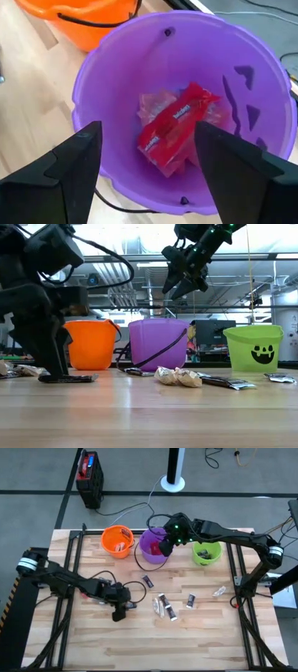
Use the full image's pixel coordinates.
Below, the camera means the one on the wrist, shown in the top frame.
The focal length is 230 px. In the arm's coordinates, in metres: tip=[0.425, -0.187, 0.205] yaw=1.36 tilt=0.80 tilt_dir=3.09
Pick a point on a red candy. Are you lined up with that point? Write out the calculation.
Red candy: pixel (179, 128)
Going straight down, the gripper lands at: (167, 173)
Gap right in the image ≈ 0.019 m
Gap up in the image ≈ 0.053 m
Image right, in the arm's axes = (cos(yaw), sin(yaw)) = (cos(1.36), sin(1.36)) = (0.209, 0.978)
Image up, in the arm's axes = (-sin(yaw), cos(yaw)) = (-0.978, 0.209)
Move = gap right × image right + gap up × image up = 0.019 × (0.209, 0.978) + 0.053 × (-0.978, 0.209) = (-0.048, 0.030) m
Goal = tip + move = (0.425, -0.187) + (-0.048, 0.030) = (0.377, -0.157) m
Length of the move = √((-0.048)² + 0.030²) = 0.057 m
Lined up (within 0.02 m)? 0.057 ≥ 0.02, so no
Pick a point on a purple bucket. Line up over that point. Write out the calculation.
Purple bucket: pixel (112, 89)
Going straight down, the gripper lands at: (167, 173)
Gap right in the image ≈ -0.054 m
Gap up in the image ≈ 0.086 m
Image right, in the arm's axes = (cos(yaw), sin(yaw)) = (cos(1.36), sin(1.36)) = (0.209, 0.978)
Image up, in the arm's axes = (-sin(yaw), cos(yaw)) = (-0.978, 0.209)
Move = gap right × image right + gap up × image up = -0.054 × (0.209, 0.978) + 0.086 × (-0.978, 0.209) = (-0.095, -0.035) m
Goal = tip + move = (0.425, -0.187) + (-0.095, -0.035) = (0.330, -0.222) m
Length of the move = √((-0.095)² + (-0.035)²) = 0.101 m
Lined up to begin with (within 0.02 m)? 0.101 ≥ 0.02, so no
